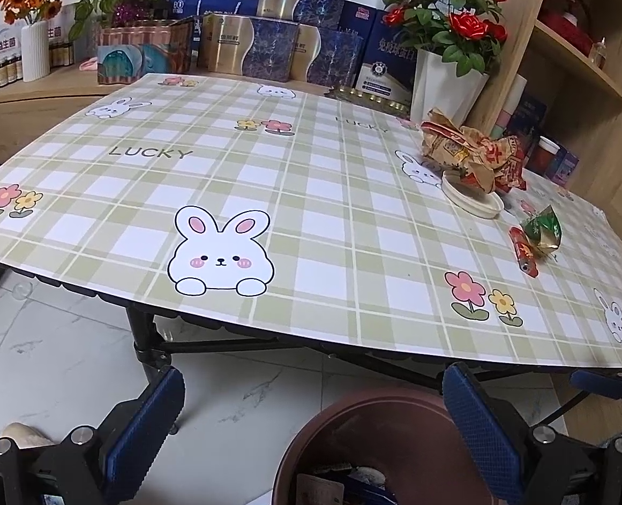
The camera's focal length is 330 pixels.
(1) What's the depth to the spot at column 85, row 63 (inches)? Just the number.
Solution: 28.7
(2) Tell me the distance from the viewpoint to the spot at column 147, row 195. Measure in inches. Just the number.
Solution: 10.0
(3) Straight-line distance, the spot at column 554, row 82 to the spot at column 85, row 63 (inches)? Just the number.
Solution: 60.7
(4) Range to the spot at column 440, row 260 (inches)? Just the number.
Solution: 10.8
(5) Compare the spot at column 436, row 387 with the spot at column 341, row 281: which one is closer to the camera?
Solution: spot at column 341, row 281
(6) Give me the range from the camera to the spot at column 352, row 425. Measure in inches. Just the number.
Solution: 14.2
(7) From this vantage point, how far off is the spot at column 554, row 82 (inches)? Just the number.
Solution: 31.4
